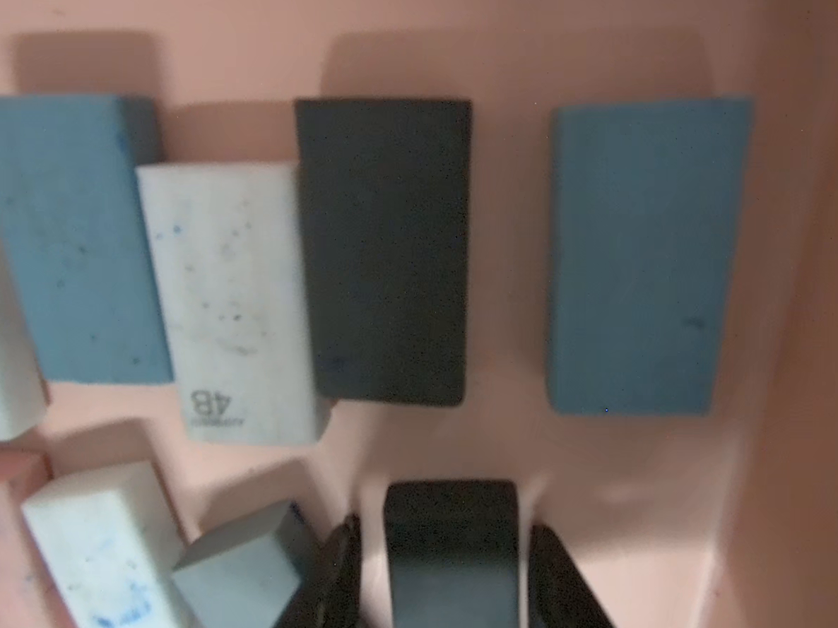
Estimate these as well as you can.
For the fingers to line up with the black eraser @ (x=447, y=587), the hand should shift 0.1 centimeters left.
